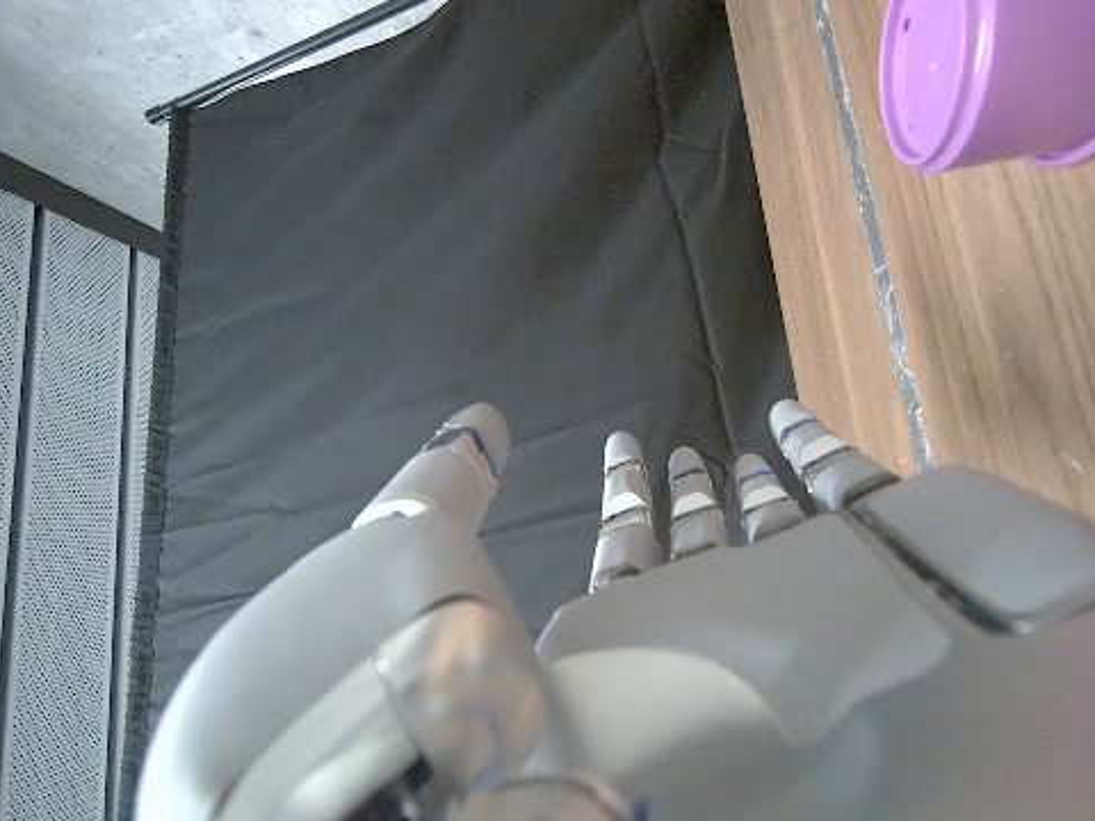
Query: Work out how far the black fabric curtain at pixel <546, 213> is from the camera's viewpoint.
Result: 0.64 m.
